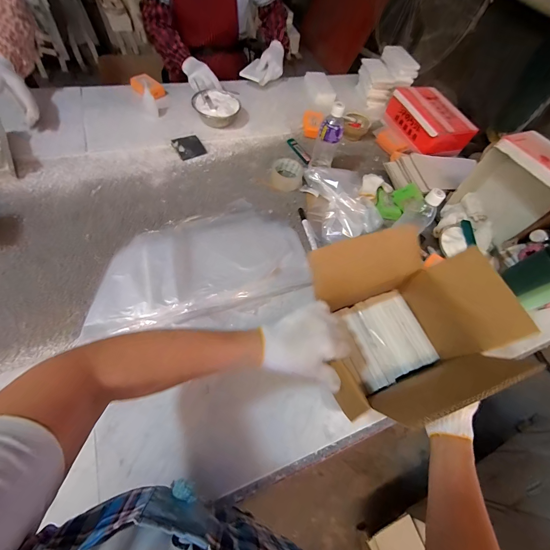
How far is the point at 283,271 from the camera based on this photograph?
25.51 inches

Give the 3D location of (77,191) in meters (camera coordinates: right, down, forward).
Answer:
(-0.500, -0.213, 0.701)

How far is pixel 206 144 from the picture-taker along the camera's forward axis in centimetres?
83.9

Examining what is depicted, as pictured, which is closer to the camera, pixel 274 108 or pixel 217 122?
pixel 217 122

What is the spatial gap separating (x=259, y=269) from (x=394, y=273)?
0.301m

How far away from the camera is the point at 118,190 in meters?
0.726

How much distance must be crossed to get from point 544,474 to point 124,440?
129.8cm

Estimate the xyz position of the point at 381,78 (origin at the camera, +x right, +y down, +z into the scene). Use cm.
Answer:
(41.6, -76.1, 105.5)

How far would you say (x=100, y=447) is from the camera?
0.454 m

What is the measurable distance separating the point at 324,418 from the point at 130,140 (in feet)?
2.874

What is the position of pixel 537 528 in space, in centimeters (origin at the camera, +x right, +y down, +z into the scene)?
(68.3, 65.9, 70.1)

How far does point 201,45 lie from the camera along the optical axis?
1.092 metres

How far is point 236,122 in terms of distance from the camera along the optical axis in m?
0.900

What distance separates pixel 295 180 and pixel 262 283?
0.361 metres

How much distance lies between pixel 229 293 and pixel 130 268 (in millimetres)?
215

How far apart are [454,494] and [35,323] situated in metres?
0.742

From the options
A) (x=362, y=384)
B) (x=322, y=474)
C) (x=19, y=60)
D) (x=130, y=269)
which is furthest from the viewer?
(x=322, y=474)

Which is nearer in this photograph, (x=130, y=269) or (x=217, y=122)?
(x=130, y=269)

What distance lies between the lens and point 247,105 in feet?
3.136

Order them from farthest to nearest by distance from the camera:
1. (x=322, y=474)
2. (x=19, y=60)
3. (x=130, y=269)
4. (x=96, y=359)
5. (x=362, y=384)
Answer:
(x=322, y=474)
(x=19, y=60)
(x=130, y=269)
(x=362, y=384)
(x=96, y=359)

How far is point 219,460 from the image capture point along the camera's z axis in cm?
46.1

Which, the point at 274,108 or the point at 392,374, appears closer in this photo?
the point at 392,374

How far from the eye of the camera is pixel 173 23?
3.340 feet
